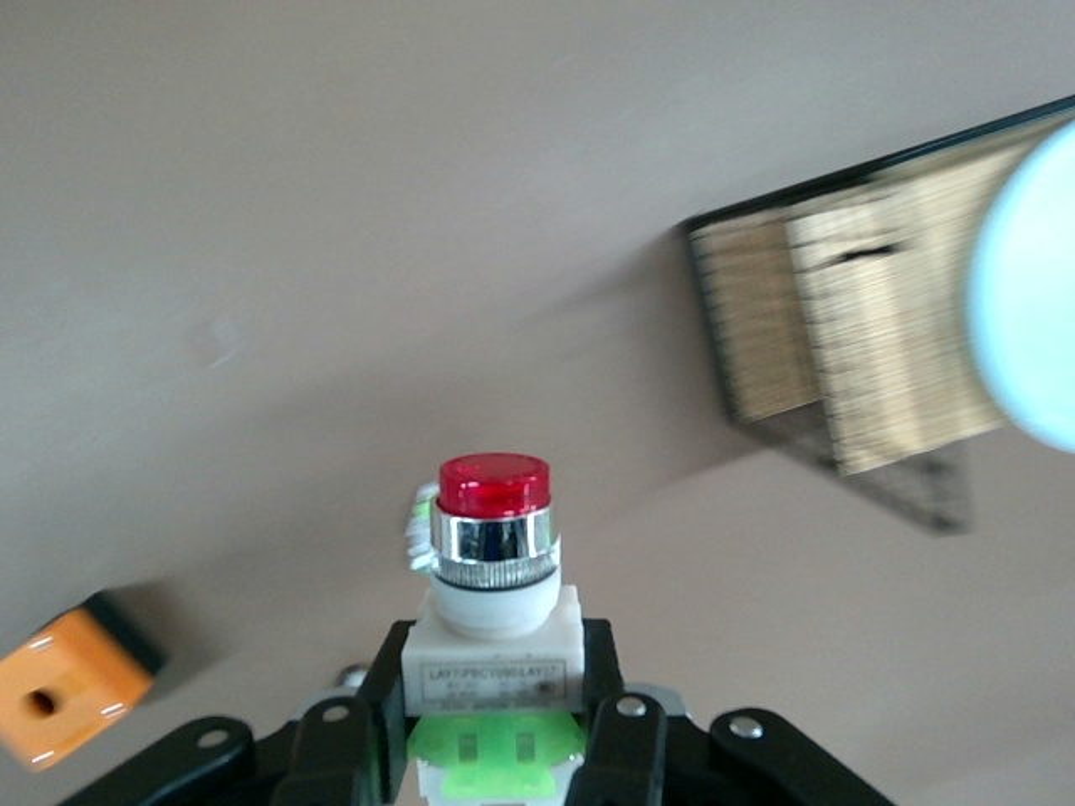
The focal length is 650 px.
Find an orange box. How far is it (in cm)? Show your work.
Pixel: (64, 680)
Opposite edges: (35, 635), (104, 728)
Apparent size = √((104 − 35)² + (728 − 635)²) = 116 px
Actual size ≈ 7.8 cm
Distance = focal length × actual size ÷ apparent size = 650 × 7.8 ÷ 116 = 43.7 cm
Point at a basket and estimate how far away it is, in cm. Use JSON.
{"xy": [840, 336], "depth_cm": 33.9}
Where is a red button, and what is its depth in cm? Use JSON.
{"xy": [494, 578], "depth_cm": 13.3}
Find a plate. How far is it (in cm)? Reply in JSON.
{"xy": [1028, 301], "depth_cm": 33.9}
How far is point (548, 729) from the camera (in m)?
0.137
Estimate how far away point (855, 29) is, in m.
0.461
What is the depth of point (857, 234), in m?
0.324
